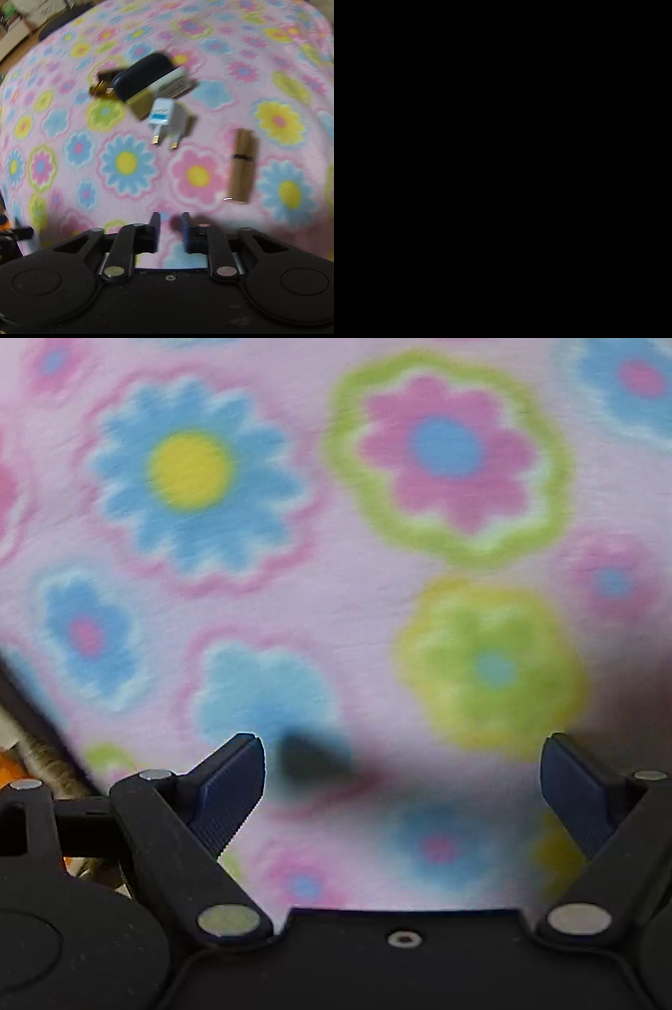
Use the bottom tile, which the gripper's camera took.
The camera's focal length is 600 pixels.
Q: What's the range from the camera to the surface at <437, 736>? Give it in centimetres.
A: 17 centimetres
